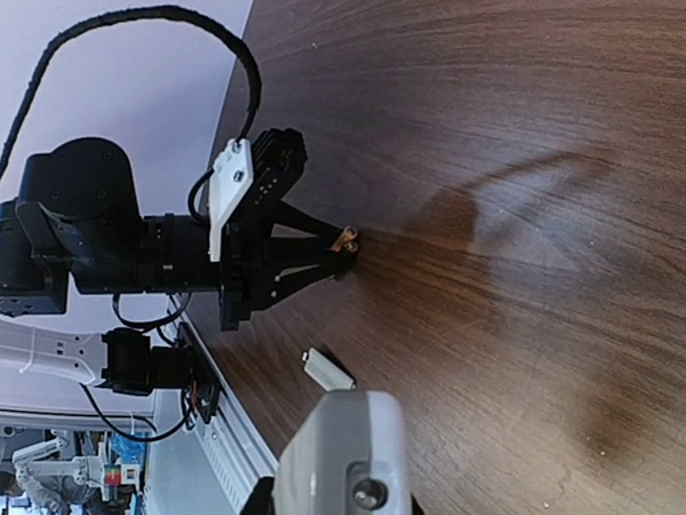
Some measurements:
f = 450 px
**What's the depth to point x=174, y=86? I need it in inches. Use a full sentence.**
The estimated depth of point x=174, y=86 from the camera is 26.9 in.

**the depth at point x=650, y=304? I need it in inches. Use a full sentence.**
Measured from the camera, point x=650, y=304 is 6.7 in away.

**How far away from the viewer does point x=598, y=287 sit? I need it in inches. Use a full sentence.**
The distance between the lens and point x=598, y=287 is 7.6 in.

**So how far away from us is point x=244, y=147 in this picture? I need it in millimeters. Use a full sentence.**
Along the camera's viewing axis, point x=244, y=147 is 255 mm out.

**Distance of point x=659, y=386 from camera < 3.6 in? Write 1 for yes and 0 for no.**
0

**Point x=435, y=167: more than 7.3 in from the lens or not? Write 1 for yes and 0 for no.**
1

